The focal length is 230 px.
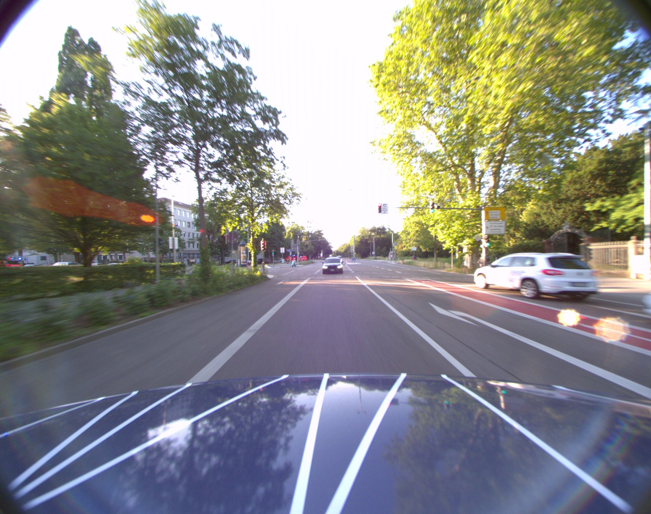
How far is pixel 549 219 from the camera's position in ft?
98.0

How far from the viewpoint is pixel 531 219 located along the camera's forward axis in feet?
108

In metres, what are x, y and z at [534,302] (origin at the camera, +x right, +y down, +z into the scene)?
(7.29, 1.50, 8.02)

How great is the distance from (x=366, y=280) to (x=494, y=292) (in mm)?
6721

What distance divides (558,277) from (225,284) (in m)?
13.9

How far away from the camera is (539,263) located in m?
7.99

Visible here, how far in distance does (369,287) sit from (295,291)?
374 centimetres

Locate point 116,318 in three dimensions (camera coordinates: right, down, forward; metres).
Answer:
(-6.00, 1.67, 6.51)

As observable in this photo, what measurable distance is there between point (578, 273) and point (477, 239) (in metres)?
11.6

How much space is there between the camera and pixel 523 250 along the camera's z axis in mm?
27150

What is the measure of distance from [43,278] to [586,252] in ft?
97.4

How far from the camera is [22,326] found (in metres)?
4.94

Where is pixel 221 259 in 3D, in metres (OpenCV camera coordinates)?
(-32.85, 0.08, 71.54)

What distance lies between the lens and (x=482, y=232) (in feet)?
69.3

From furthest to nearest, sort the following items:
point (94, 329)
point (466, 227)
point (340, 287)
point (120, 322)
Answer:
1. point (466, 227)
2. point (340, 287)
3. point (120, 322)
4. point (94, 329)

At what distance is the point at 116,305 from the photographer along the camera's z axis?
23.7ft

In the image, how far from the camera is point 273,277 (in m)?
20.5

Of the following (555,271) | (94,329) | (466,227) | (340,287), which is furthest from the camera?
(466,227)

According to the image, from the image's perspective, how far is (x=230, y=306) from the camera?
27.8 ft

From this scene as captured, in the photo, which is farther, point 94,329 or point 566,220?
point 566,220

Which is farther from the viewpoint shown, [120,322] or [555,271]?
[555,271]

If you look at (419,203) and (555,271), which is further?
(419,203)

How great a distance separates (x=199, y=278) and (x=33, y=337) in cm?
684
